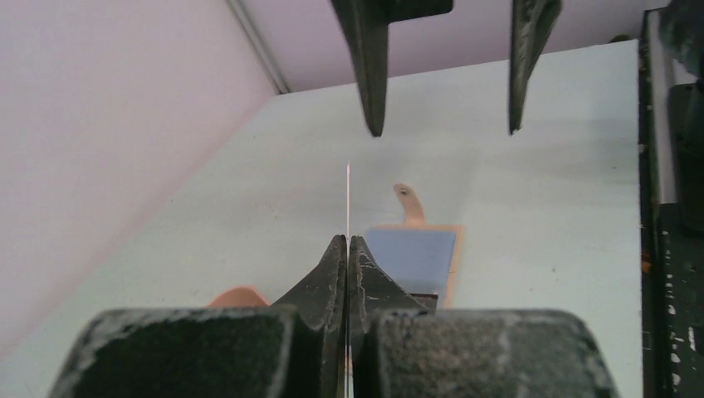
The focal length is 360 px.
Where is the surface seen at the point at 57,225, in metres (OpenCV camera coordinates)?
(-0.449, 0.039, 0.535)

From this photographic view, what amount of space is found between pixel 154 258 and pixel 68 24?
379 millimetres

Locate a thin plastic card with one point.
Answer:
(348, 199)

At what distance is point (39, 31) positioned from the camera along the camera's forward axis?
1.678ft

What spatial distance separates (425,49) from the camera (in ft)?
2.223

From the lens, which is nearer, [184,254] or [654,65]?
[654,65]

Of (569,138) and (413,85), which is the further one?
(413,85)

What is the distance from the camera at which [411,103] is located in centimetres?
58.1

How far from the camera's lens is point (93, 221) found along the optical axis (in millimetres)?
573

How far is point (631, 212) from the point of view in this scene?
29.7cm

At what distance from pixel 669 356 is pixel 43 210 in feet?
2.376

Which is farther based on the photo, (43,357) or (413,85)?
(413,85)

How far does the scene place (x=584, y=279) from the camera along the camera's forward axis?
0.893 ft

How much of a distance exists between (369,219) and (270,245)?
133mm

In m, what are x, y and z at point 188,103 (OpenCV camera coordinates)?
(-0.325, -0.190, 0.696)

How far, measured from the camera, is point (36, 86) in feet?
1.675

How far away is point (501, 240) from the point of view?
32.6 cm

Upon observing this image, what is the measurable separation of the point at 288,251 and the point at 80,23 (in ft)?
1.632
